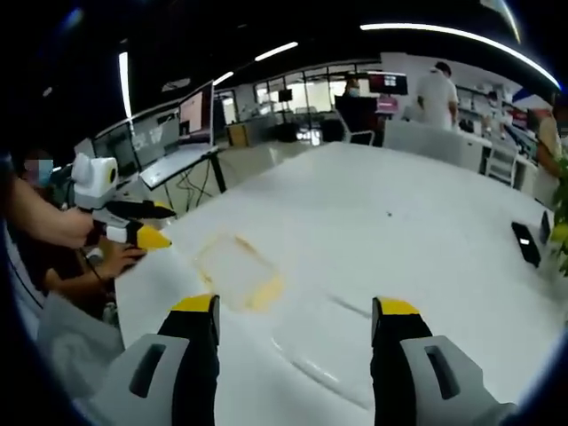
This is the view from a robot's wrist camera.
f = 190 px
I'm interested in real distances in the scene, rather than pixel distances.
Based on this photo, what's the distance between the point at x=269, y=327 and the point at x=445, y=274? 29.7 centimeters
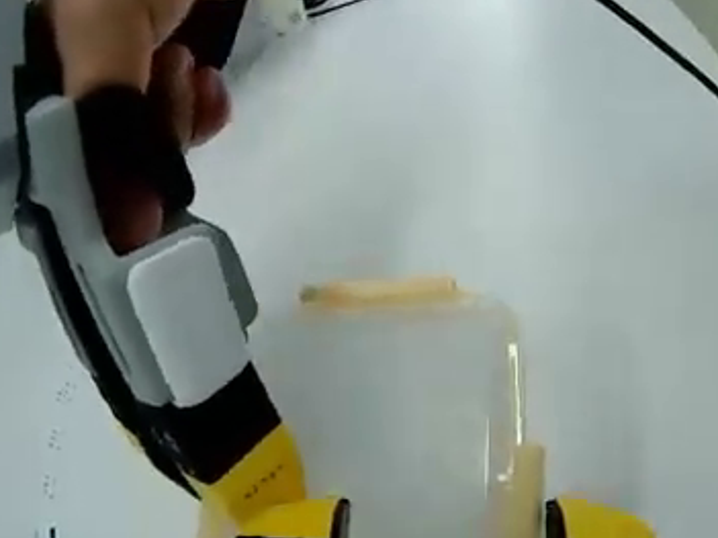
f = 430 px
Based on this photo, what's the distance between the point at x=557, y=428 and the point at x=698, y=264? 12.5 centimeters
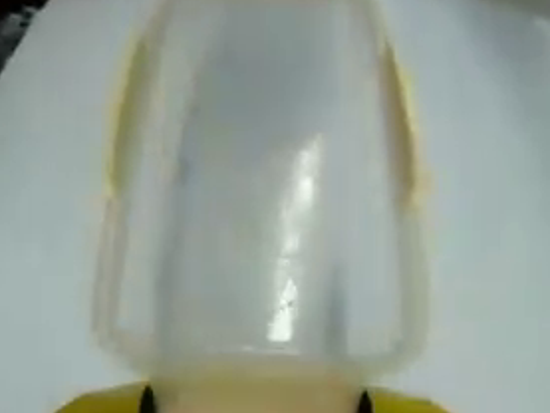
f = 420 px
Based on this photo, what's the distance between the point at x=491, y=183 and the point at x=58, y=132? 34.7 centimeters
